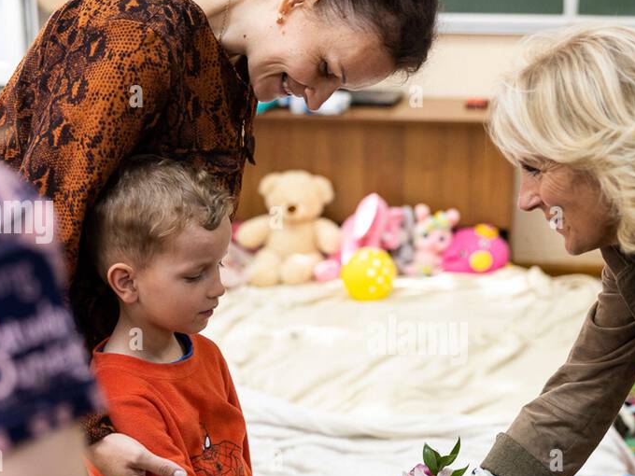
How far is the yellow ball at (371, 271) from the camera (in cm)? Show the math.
Opposite edges: (340, 275), (397, 275)
Physical size ≈ 19.0 cm
Apparent size = 397 - 340 = 57 px
Focal length ≈ 1190 px
Distance from the camera = focal length · physical size / apparent size = 1190 · 19.0 / 57 = 396.7 cm
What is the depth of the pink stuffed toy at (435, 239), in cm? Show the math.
Opposite edges: (424, 203), (413, 276)
Physical size ≈ 26.6 cm
Apparent size = √((424 - 413)² + (276 - 203)²) = 74 px
Distance from the camera = focal length · physical size / apparent size = 1190 · 26.6 / 74 = 427.8 cm
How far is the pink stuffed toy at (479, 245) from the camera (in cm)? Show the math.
Opposite edges: (442, 252), (510, 252)
Physical size ≈ 24.5 cm
Apparent size = 510 - 442 = 68 px
Distance from the camera = focal length · physical size / apparent size = 1190 · 24.5 / 68 = 428.8 cm
